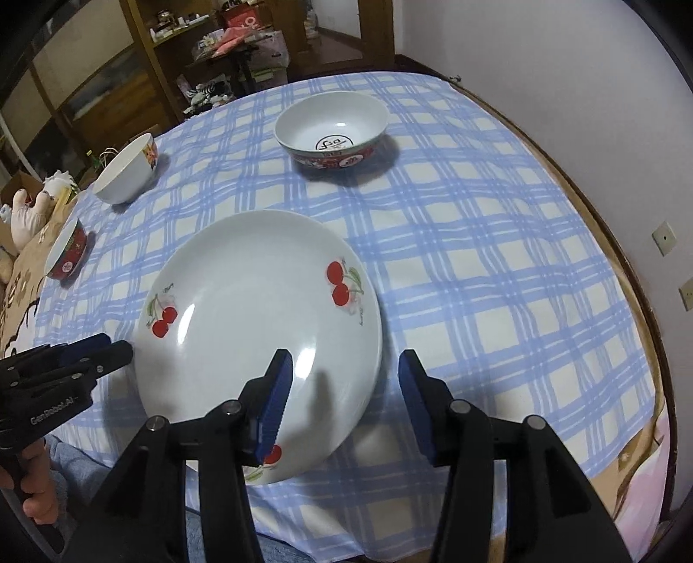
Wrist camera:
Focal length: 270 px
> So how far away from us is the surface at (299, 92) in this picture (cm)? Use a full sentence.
The surface at (299, 92) has a depth from the camera of 36.6 centimeters.
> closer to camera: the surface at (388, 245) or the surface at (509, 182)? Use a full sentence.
Of the surface at (388, 245) and the surface at (509, 182), the camera is closer to the surface at (388, 245).
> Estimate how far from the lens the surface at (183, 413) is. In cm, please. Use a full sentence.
The distance from the camera to the surface at (183, 413) is 15.2 centimeters.
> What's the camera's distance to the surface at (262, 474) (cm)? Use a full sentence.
Looking through the camera, the surface at (262, 474) is about 11.7 centimeters away.
